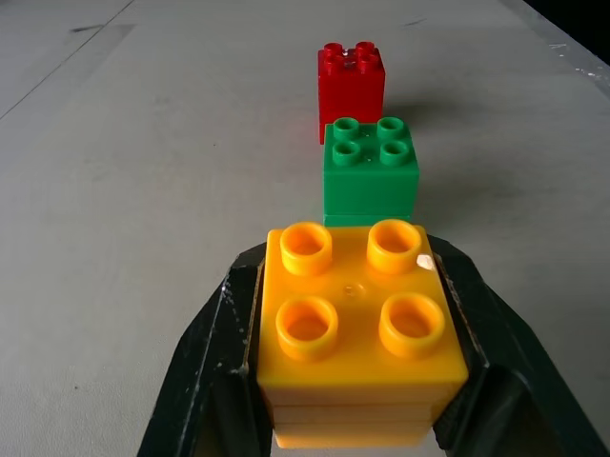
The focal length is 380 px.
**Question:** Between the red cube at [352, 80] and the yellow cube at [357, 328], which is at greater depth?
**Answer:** red cube

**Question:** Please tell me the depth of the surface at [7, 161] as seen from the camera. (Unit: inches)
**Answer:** 7.9

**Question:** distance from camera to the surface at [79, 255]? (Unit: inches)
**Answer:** 5.9

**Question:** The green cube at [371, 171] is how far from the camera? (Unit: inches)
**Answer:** 4.7

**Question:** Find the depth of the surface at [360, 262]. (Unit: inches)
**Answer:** 2.9

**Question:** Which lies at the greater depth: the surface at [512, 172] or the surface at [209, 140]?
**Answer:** surface at [209, 140]

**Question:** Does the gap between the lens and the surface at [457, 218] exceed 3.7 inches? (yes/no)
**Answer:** Yes.

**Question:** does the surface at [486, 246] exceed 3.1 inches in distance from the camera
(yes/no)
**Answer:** Yes.

